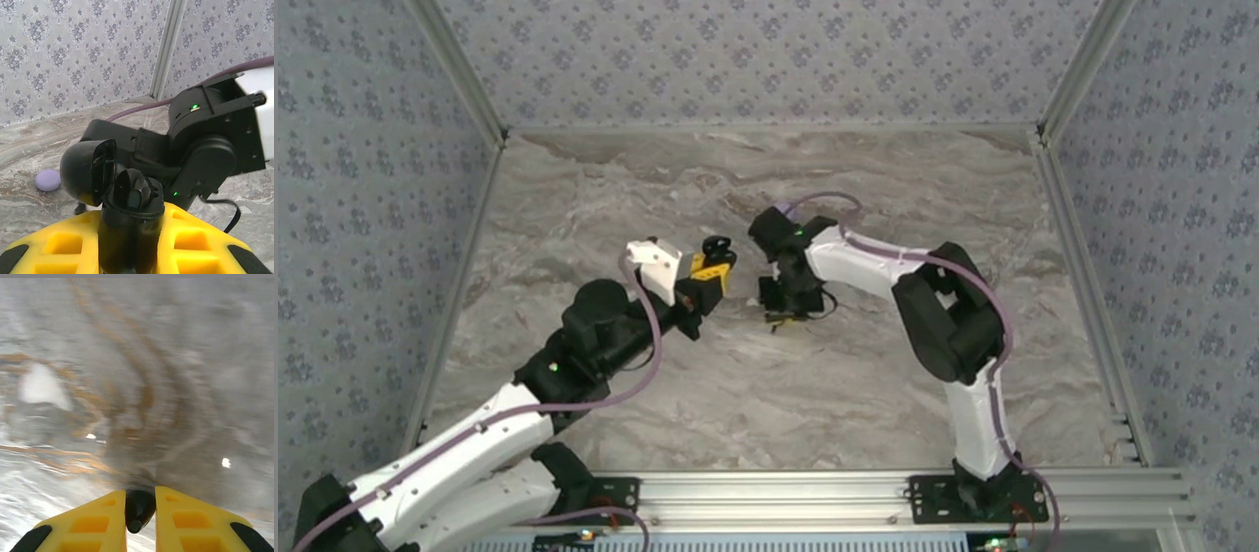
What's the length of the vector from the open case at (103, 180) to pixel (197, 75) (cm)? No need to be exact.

Best guess: 81 cm.

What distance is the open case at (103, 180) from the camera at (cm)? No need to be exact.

The open case at (103, 180) sits about 7 cm away.

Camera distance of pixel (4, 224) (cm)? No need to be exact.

35 cm or so.

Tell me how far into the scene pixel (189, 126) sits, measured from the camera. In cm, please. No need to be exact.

It's 16 cm away.

